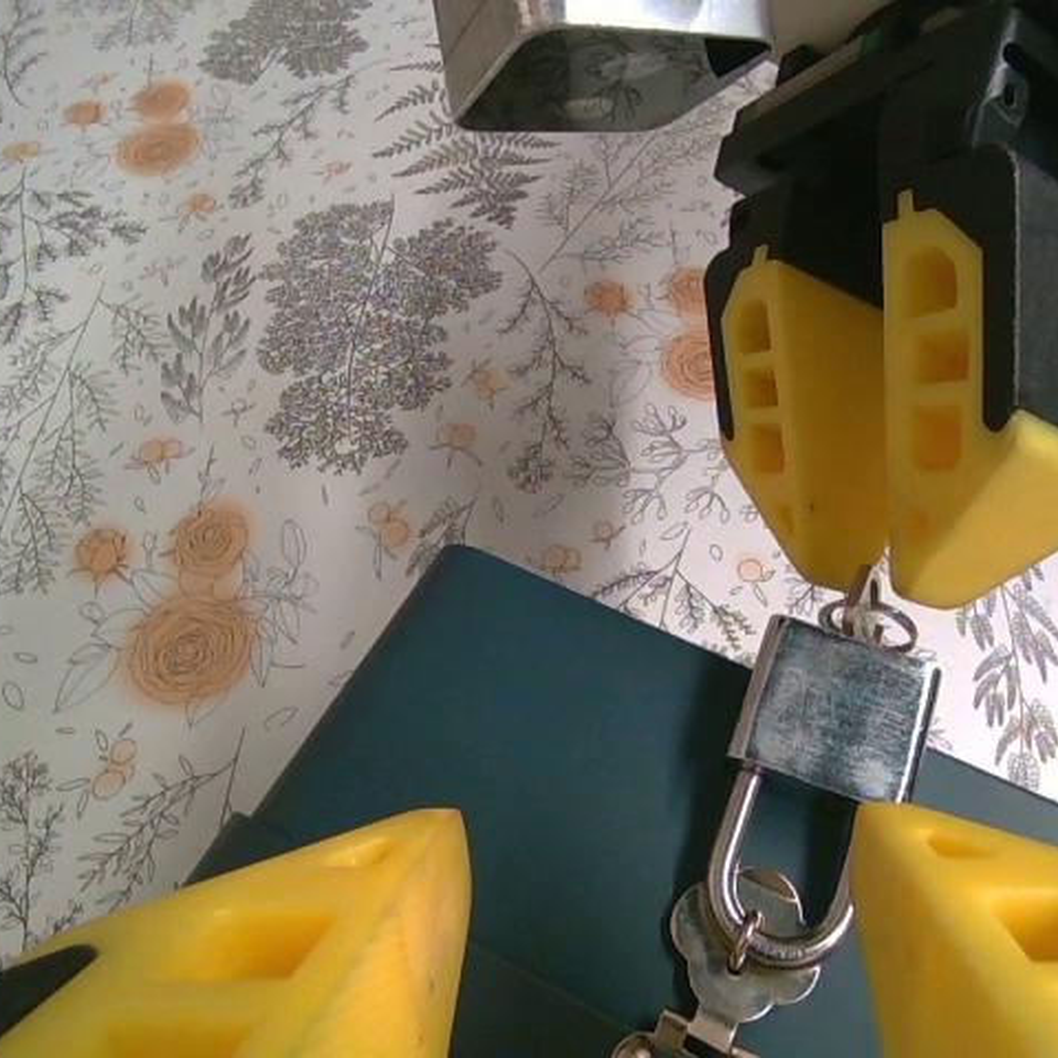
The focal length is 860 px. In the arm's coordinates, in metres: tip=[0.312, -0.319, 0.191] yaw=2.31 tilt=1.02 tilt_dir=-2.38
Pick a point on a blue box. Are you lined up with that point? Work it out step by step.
Blue box: pixel (527, 750)
Spot straight below the gripper: (669, 909)
Gap right in the picture ≈ -0.024 m
Gap up in the picture ≈ 0.026 m
Picture right, in the arm's axes = (cos(yaw), sin(yaw)) = (cos(2.31), sin(2.31)) = (-0.674, 0.739)
Picture up, in the arm's axes = (-sin(yaw), cos(yaw)) = (-0.739, -0.674)
Move = gap right × picture right + gap up × picture up = -0.024 × (-0.674, 0.739) + 0.026 × (-0.739, -0.674) = (-0.003, -0.035) m
Target = tip + move = (0.312, -0.319) + (-0.003, -0.035) = (0.309, -0.354) m
Length of the move = √((-0.003)² + (-0.035)²) = 0.035 m
Lined up (within 0.02 m)? 0.035 ≥ 0.02, so no
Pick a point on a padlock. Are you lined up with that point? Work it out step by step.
Padlock: pixel (836, 706)
Spot straight below the gripper: (669, 909)
Gap right in the picture ≈ 0.027 m
Gap up in the picture ≈ 0.028 m
Picture right, in the arm's axes = (cos(yaw), sin(yaw)) = (cos(2.31), sin(2.31)) = (-0.674, 0.739)
Picture up, in the arm's axes = (-sin(yaw), cos(yaw)) = (-0.739, -0.674)
Move = gap right × picture right + gap up × picture up = 0.027 × (-0.674, 0.739) + 0.028 × (-0.739, -0.674) = (-0.039, 0.001) m
Target = tip + move = (0.312, -0.319) + (-0.039, 0.001) = (0.273, -0.318) m
Length of the move = √((-0.039)² + 0.001²) = 0.039 m
Lined up (within 0.02 m)? 0.039 ≥ 0.02, so no
